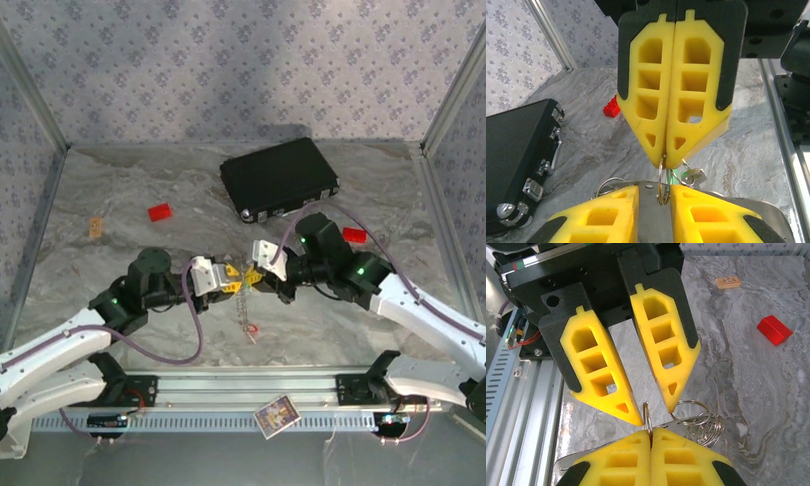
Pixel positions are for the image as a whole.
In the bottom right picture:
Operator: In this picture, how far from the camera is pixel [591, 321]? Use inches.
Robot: 3.6 in
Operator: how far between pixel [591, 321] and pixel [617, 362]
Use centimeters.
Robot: 2.5 cm
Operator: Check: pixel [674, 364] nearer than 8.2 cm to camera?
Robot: no
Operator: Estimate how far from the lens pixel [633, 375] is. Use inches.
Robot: 14.3 in
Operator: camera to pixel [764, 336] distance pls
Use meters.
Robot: 0.437 m
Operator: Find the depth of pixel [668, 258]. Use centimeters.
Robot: 11.8 cm
